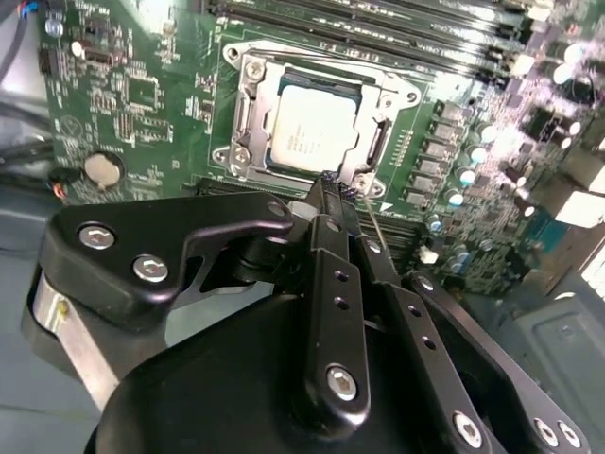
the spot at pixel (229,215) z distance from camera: 3.9 in
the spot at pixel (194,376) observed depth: 2.4 in
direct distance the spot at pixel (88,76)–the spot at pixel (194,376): 7.6 in
